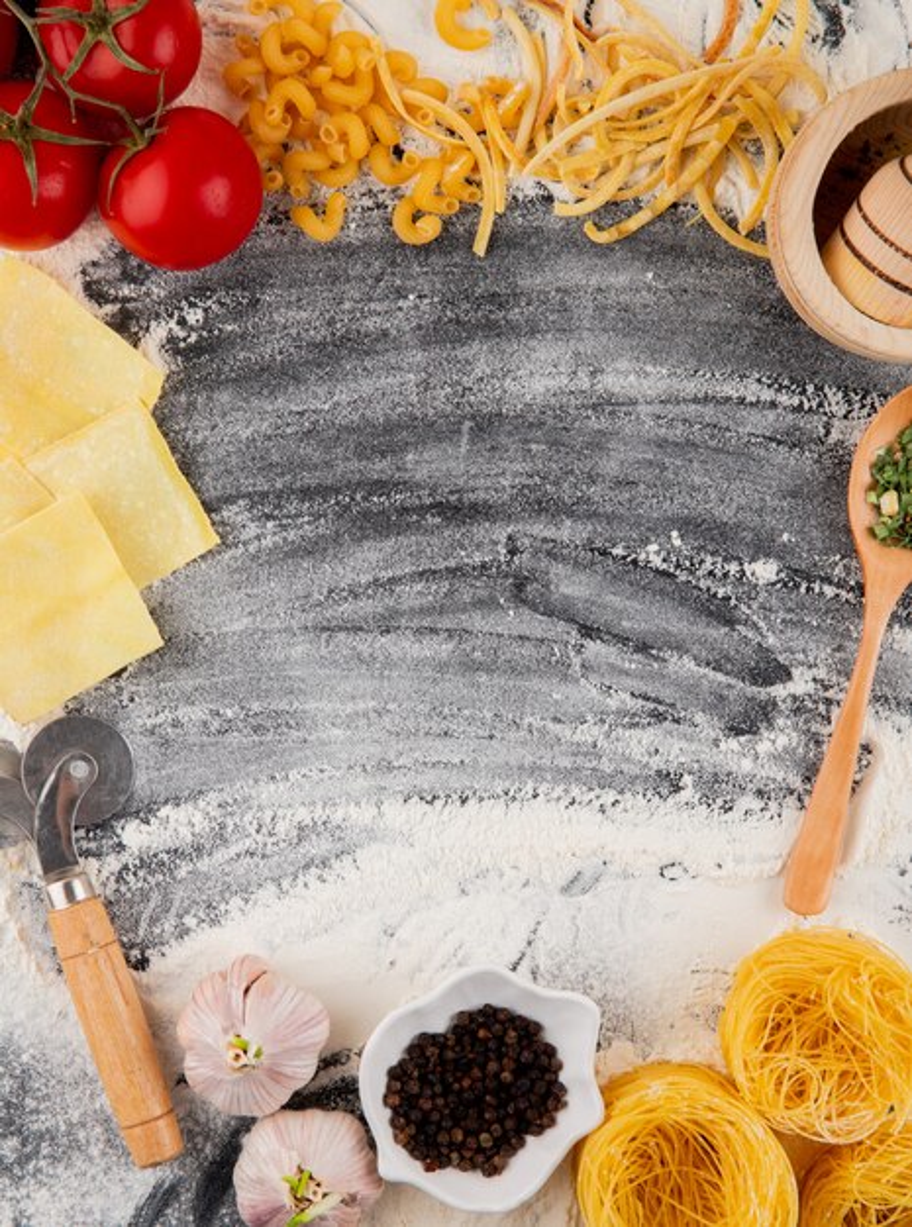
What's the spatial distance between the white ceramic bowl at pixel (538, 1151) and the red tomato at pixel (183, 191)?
37.4 centimetres
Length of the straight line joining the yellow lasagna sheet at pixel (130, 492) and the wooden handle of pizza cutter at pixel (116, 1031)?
20.3 centimetres
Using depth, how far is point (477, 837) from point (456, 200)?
24.6 centimetres
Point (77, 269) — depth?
75.3 centimetres
